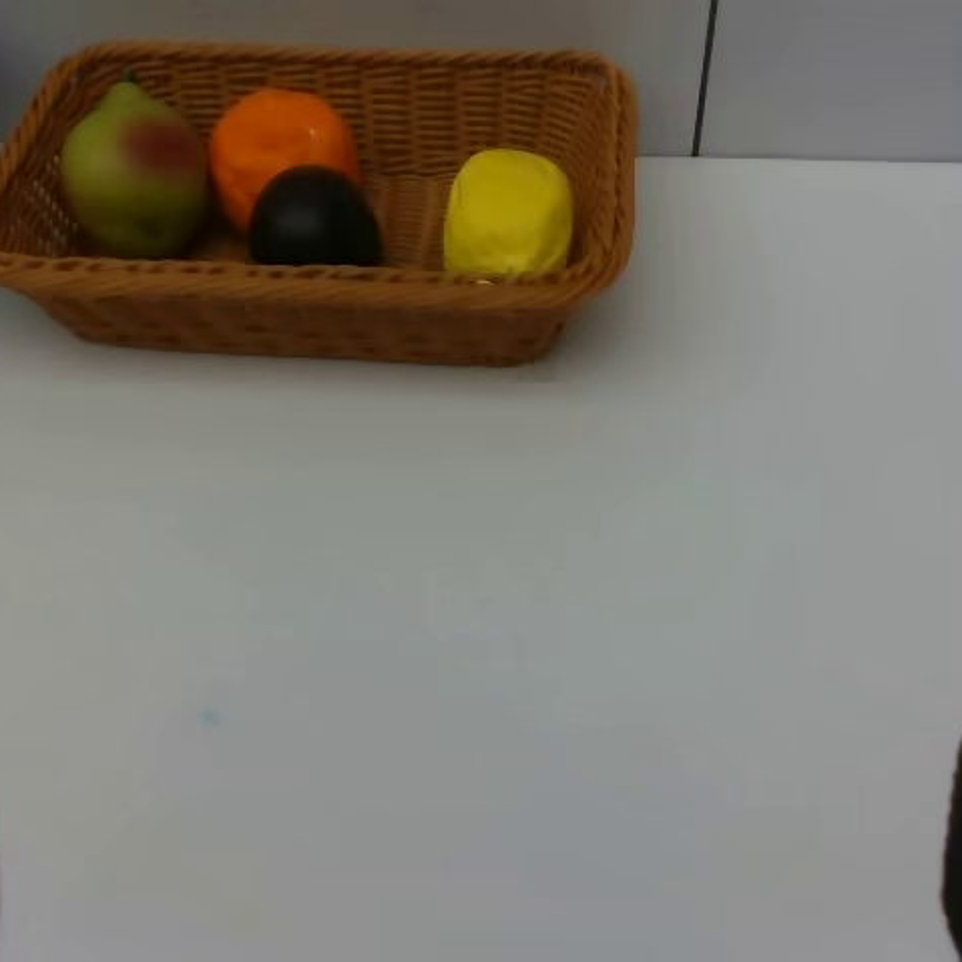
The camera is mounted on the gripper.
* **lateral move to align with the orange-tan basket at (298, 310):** Left 6.2cm
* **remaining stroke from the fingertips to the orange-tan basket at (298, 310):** 40.5cm
